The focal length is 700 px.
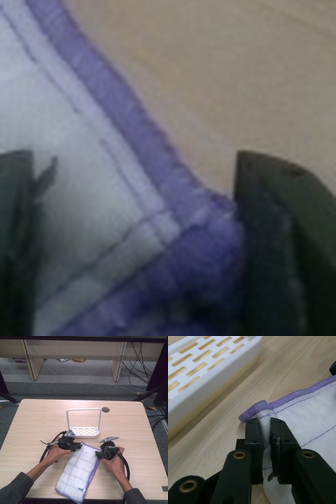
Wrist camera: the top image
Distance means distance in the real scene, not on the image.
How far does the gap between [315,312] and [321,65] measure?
0.066 meters

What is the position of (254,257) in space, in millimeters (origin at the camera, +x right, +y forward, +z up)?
(10, 88, -11)

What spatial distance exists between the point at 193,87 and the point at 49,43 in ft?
0.094

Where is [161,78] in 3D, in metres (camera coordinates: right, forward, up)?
(-0.002, 0.127, 0.016)

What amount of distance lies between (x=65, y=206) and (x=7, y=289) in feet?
0.083

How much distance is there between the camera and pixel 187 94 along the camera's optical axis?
12.6 centimetres

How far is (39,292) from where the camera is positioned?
0.294 ft

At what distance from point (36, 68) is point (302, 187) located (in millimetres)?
43

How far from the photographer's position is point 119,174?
9.4cm

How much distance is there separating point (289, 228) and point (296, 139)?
4.6 cm

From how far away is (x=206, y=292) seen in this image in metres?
0.090

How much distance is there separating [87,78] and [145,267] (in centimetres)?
3.1

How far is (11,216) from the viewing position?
0.076 m

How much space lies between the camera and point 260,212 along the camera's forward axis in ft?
0.286

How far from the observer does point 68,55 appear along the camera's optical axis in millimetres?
107

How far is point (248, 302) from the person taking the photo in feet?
0.296

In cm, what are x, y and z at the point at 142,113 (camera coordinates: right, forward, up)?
(-0.4, 10.0, 0.8)

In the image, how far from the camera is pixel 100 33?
0.129 m
